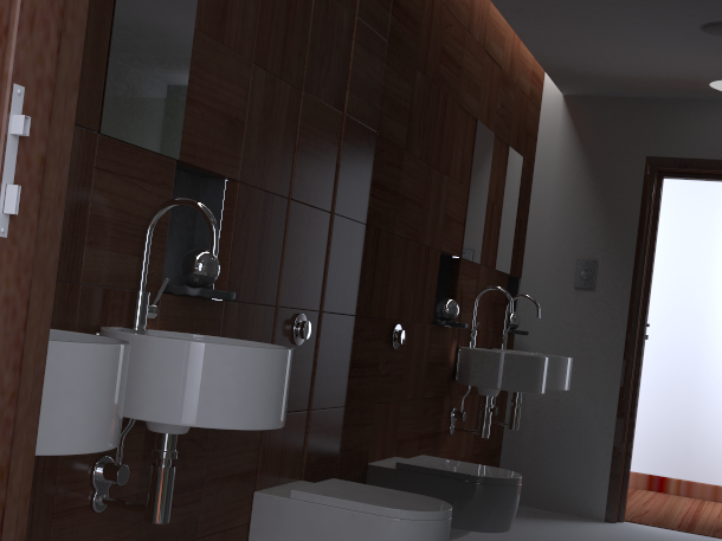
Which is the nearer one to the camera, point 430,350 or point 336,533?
point 336,533

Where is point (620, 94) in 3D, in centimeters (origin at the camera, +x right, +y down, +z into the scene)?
(82, -56, 337)

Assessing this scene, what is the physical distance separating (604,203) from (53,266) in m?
2.55

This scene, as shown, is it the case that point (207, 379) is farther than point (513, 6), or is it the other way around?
point (513, 6)

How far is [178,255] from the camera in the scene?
108 inches

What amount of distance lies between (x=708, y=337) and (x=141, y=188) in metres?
1.81

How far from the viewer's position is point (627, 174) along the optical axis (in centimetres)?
334

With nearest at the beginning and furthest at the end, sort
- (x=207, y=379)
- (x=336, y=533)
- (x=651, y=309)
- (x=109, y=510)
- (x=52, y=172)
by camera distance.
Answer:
(x=52, y=172) < (x=207, y=379) < (x=109, y=510) < (x=336, y=533) < (x=651, y=309)

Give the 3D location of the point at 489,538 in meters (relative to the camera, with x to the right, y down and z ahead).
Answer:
(0.42, 0.87, 3.40)

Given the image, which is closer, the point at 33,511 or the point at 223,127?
the point at 33,511

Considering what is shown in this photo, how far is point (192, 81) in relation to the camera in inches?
99.4

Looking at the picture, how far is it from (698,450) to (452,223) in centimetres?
106

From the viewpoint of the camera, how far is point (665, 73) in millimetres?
3323

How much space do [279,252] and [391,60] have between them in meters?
0.97

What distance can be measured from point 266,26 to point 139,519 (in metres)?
1.33

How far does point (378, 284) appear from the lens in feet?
11.8

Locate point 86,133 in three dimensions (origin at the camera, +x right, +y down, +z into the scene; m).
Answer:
(-0.56, -0.28, 2.16)

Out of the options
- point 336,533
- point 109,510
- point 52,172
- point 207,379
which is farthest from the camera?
point 336,533

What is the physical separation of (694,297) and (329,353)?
115 cm

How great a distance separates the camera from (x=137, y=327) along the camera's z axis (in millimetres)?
2285

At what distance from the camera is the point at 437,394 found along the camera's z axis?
3.50 meters

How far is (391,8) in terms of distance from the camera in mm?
3666

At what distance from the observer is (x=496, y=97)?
11.5ft
